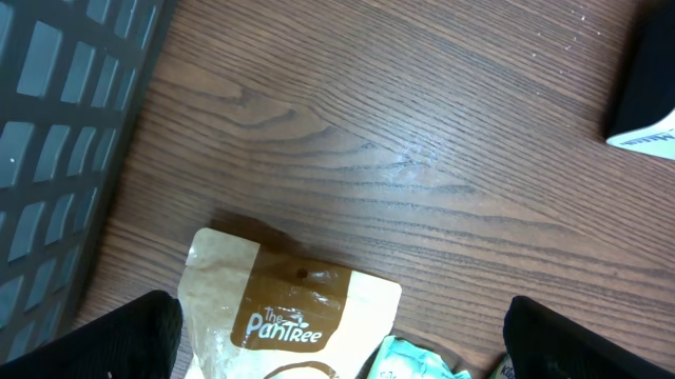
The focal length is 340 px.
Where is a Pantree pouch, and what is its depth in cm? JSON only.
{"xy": [289, 315], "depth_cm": 22.8}
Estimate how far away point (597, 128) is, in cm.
26.1
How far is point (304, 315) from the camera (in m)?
0.231
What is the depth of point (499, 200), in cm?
26.3
